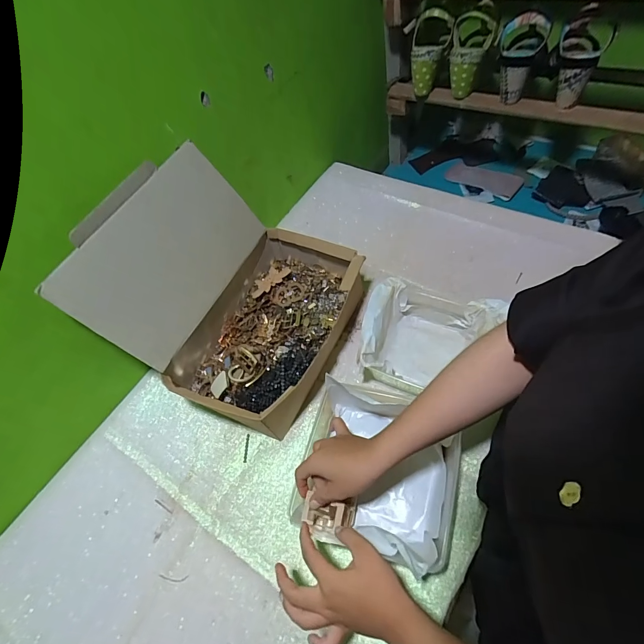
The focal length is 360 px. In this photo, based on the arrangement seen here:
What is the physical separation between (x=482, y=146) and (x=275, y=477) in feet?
3.368

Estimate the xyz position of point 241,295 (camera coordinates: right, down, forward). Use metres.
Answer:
(-0.153, -0.049, 0.678)

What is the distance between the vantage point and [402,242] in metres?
0.728

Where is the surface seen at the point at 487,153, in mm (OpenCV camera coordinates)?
(465, -475, 1010)

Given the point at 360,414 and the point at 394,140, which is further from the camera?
the point at 394,140

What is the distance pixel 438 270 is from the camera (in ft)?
2.264

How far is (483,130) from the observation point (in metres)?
1.032

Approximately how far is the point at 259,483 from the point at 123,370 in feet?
1.041

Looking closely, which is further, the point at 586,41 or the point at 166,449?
the point at 586,41

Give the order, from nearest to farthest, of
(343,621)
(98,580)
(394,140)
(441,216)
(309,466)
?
1. (343,621)
2. (309,466)
3. (98,580)
4. (441,216)
5. (394,140)

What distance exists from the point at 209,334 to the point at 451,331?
1.381 ft

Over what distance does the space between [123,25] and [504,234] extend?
77.6 cm

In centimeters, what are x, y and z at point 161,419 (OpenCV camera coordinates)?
(-28.0, 16.9, 62.5)

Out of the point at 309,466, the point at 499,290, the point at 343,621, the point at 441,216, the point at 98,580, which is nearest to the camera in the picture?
the point at 343,621

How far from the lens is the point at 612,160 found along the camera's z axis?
0.847 m

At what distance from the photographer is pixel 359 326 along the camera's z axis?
2.162 feet

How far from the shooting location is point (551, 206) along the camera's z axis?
86.2 cm

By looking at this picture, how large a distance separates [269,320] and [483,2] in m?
0.640

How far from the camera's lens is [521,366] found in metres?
0.352

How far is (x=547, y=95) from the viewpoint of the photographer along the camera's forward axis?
763 mm

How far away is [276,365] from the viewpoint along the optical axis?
1.864 feet

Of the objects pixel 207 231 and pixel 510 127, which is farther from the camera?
pixel 510 127

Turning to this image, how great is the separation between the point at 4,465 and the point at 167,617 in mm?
321
